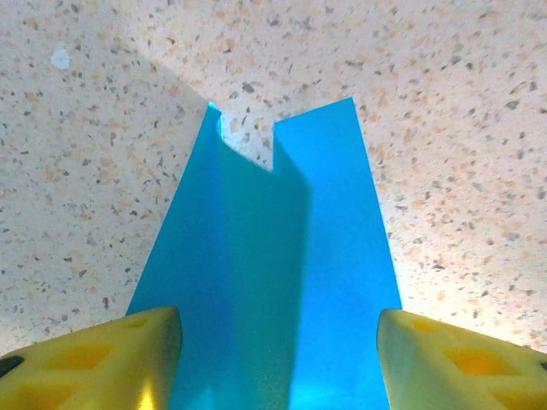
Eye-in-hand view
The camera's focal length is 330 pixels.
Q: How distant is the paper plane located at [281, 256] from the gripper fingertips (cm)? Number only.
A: 3.4
